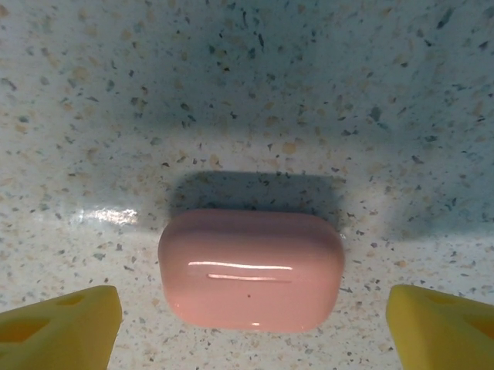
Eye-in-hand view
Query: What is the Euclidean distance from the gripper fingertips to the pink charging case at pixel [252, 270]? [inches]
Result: It's 0.4 in.
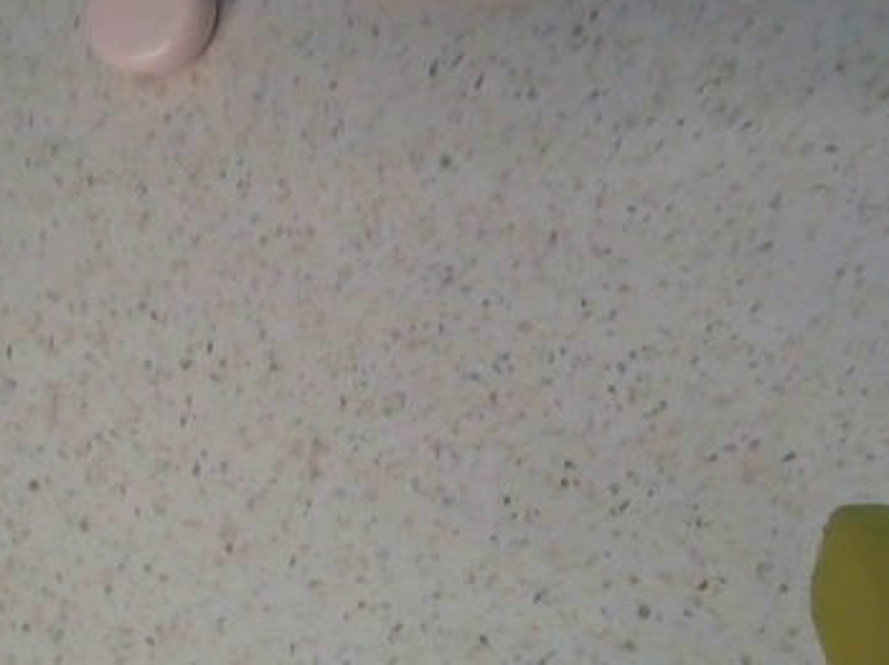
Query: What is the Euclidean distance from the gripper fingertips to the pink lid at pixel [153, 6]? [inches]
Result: It's 11.4 in.
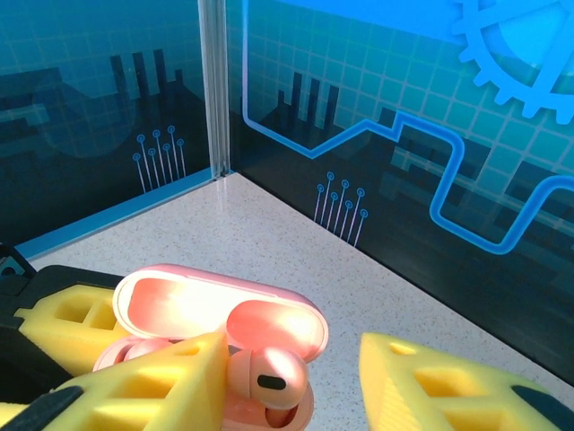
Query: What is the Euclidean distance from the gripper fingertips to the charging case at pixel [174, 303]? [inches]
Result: It's 1.4 in.
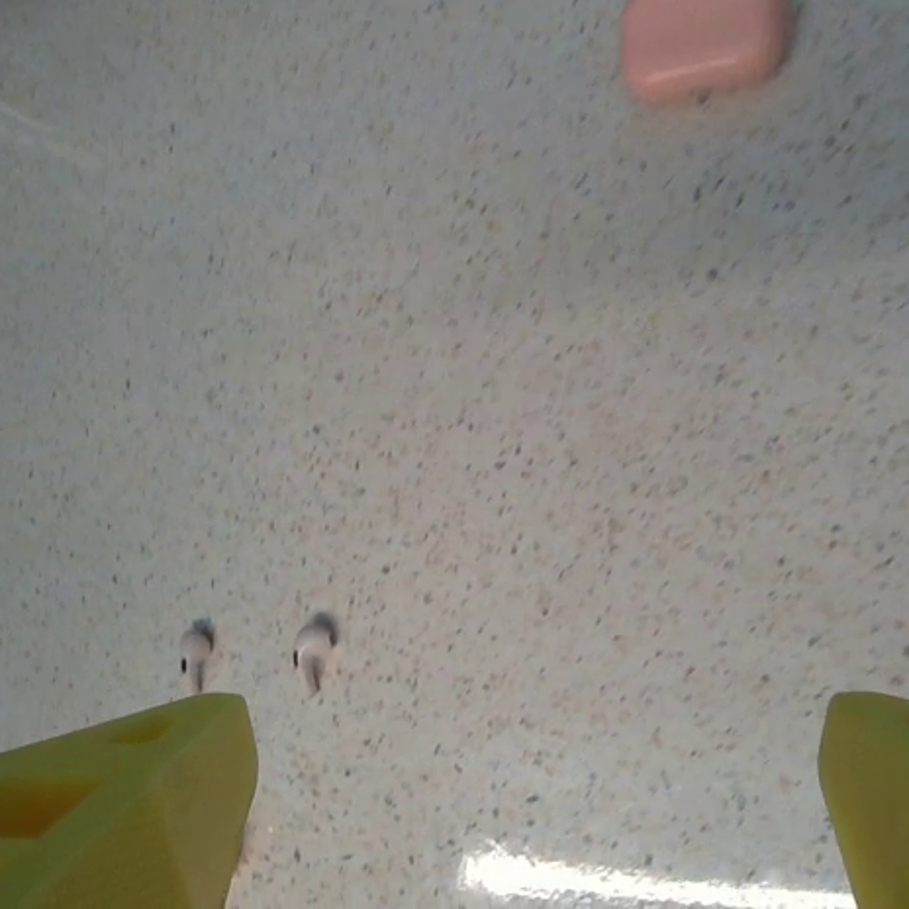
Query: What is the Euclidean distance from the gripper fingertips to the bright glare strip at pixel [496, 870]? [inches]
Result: It's 9.7 in.
